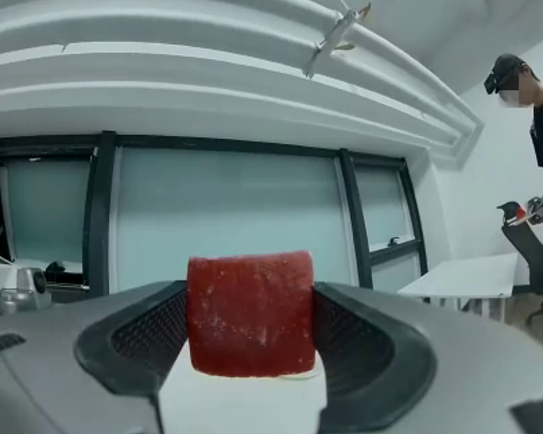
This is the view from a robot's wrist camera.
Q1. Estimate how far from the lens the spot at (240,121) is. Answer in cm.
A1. Estimated at 101.1 centimeters.

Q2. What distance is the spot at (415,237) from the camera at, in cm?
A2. The camera is 188.2 centimeters from the spot at (415,237).

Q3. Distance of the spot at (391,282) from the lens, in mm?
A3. Approximately 1704 millimeters.

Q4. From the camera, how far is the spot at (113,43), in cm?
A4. 57.4 centimeters.

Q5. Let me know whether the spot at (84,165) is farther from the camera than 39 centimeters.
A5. yes

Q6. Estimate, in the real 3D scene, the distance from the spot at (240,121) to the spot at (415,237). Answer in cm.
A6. Around 197.9 centimeters, point to point.

